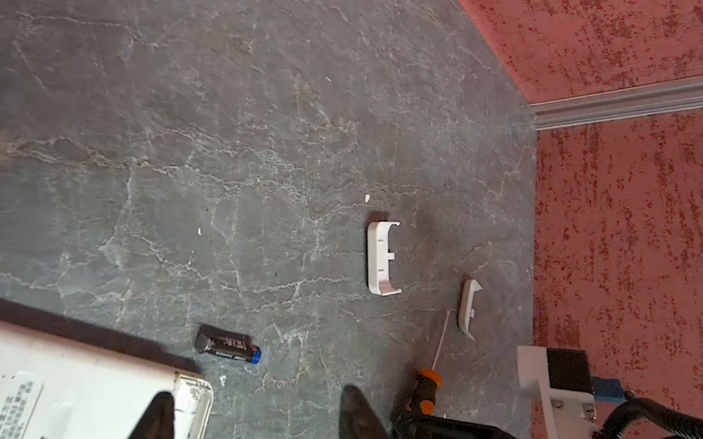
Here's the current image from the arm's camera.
(1) How far from the camera would you say point (x=576, y=267) is? Reply in plain English.
Solution: The z-distance from the camera to point (x=576, y=267) is 76.3 centimeters.
(2) Work out how far point (x=656, y=328) is from the camera's viewpoint. Reply in plain English.
Solution: In this image, the depth of point (x=656, y=328) is roughly 69.9 centimeters.
(3) Of point (x=6, y=310) and point (x=119, y=101), which has the smaller depth? Reply in plain English.
Solution: From the camera's viewpoint, the closer of point (x=6, y=310) and point (x=119, y=101) is point (x=6, y=310).
(4) Checking: how far is point (x=435, y=280) from my camera right now? Reply in plain English.
Solution: Along the camera's viewing axis, point (x=435, y=280) is 46.4 centimeters out.
(5) Identify whichever of point (x=323, y=252) and point (x=463, y=173) lies farther from the camera. Reply in plain English.
Solution: As for point (x=323, y=252) and point (x=463, y=173), the farther away is point (x=463, y=173).
